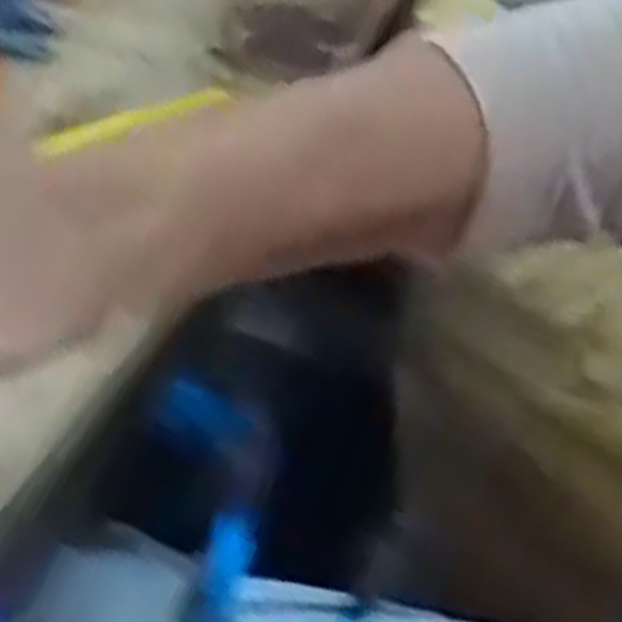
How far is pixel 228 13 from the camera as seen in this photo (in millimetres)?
578

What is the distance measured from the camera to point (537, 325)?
0.58 meters

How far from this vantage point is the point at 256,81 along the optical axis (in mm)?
547

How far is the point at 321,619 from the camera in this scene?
476 millimetres

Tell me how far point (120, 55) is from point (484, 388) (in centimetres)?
26.3

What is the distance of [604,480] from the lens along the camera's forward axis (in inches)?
24.57

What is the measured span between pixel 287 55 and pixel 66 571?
0.25m

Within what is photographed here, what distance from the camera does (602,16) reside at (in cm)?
30.6

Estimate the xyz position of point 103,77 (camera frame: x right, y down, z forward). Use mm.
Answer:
(-97, -110, 552)

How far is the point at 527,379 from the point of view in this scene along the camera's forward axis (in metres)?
0.62

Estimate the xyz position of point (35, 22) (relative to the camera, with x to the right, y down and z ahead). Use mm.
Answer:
(-133, -139, 569)

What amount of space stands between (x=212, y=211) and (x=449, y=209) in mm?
72

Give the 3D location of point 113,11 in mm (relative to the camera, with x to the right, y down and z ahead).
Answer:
(-99, -150, 585)

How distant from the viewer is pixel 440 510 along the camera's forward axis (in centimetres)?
72.6

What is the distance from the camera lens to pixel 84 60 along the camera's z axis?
55.9cm
